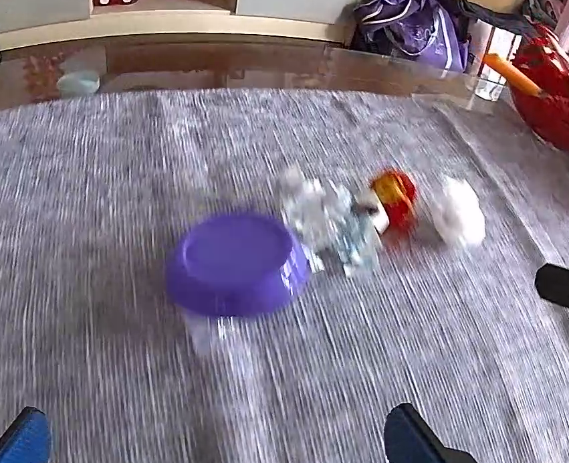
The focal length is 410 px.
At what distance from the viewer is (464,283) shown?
28.0cm

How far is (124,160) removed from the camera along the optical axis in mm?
282

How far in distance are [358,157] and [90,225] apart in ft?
0.720

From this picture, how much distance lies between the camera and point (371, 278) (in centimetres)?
26.1

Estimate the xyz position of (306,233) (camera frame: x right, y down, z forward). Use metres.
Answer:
(0.014, 0.001, 0.255)

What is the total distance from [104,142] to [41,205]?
7.5 centimetres

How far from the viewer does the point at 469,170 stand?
382 mm

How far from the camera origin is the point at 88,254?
0.225 meters

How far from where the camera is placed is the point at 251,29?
1.407 metres

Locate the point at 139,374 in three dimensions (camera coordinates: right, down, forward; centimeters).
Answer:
(-7.1, 7.0, 18.6)

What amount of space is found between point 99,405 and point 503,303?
28.0cm

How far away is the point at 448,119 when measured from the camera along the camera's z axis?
0.437 metres

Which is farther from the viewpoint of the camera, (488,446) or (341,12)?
(341,12)

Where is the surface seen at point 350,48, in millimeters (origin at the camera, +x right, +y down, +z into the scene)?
(288, -750, 1560)

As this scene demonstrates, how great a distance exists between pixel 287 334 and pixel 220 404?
0.055m

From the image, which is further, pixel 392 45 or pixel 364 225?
pixel 392 45

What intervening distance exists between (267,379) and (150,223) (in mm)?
120

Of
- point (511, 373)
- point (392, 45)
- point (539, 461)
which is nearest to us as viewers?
point (539, 461)

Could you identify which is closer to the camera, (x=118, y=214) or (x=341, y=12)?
(x=118, y=214)

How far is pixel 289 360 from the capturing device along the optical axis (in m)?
0.211

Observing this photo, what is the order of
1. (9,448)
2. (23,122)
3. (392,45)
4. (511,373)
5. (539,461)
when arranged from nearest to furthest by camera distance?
(9,448)
(539,461)
(511,373)
(23,122)
(392,45)

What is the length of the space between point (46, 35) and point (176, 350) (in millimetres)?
1435

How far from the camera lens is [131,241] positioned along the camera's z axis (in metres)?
0.237
